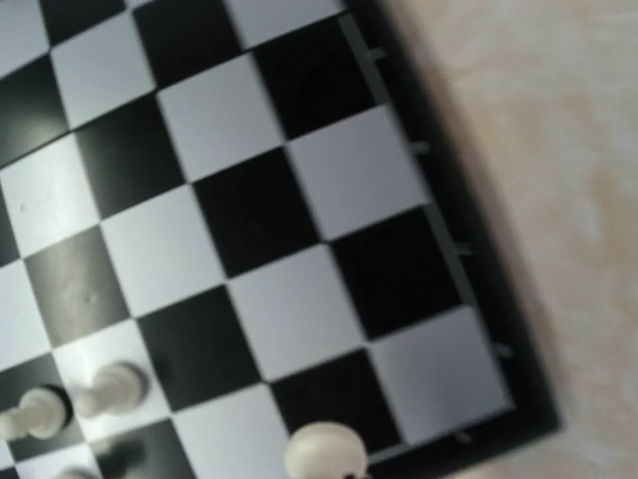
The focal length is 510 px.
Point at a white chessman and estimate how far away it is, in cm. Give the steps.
Location: (324, 449)
Edge pixels: (286, 450), (365, 450)
Size in pixels = 365 − 286 = 79 px
True size ≈ 1.7 cm
Distance = focal length × true size / size in pixels = 510 × 1.7 / 79 = 11.0 cm
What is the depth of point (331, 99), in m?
0.15
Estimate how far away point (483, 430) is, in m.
0.14
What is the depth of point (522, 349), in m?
0.14
